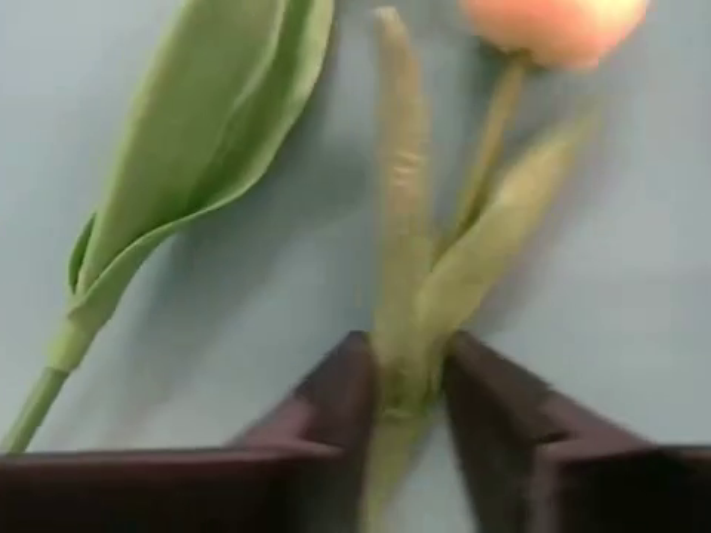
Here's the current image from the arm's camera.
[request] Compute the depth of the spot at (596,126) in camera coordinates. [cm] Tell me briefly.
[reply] Depth: 10 cm.
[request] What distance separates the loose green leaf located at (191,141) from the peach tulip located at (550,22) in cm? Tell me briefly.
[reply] Around 7 cm.
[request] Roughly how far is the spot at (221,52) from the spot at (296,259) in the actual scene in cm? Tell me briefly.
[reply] About 4 cm apart.
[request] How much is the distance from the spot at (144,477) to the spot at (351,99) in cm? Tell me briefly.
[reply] Around 8 cm.
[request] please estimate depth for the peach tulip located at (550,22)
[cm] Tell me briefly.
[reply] 9 cm, roughly.
